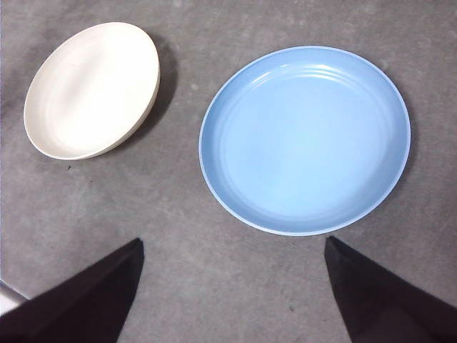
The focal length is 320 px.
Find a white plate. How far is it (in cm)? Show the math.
Pixel: (91, 96)
Endpoints: (37, 148), (149, 36)
Apparent span = sqrt((149 - 37)^2 + (148 - 36)^2) = 158 px
Real span: about 19.7 cm
Distance = focal length * real span / apparent span = 320 * 19.7 / 158 = 39.9 cm
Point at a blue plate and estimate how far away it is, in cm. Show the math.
Pixel: (303, 144)
Endpoints: (199, 141), (409, 141)
Apparent span = 409 - 199 = 210 px
Real span: about 19.6 cm
Distance = focal length * real span / apparent span = 320 * 19.6 / 210 = 29.9 cm
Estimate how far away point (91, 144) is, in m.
0.398
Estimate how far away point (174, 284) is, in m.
0.320
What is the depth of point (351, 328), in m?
0.102
